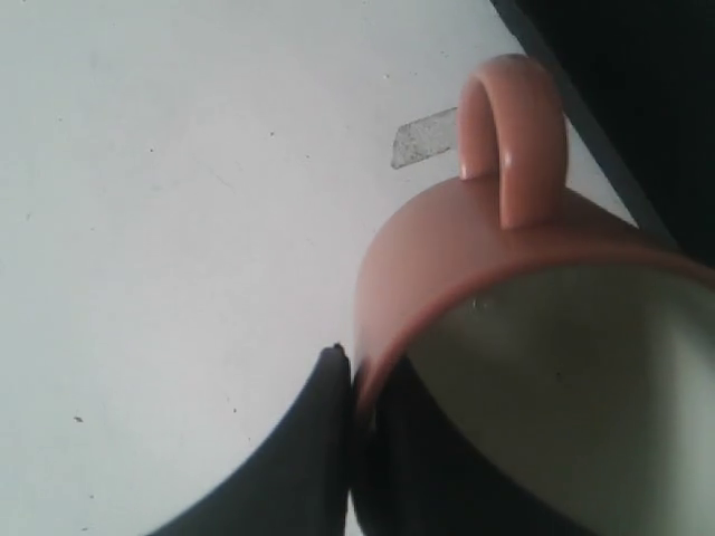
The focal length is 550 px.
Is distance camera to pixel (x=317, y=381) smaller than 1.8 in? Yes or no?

no

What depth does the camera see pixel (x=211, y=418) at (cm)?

27.9 cm

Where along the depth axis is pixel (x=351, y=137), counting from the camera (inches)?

11.6 in

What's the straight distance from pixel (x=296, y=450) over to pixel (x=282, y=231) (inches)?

8.5 in

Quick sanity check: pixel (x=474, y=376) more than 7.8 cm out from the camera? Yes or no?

yes

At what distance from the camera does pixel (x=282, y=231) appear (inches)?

11.4 in

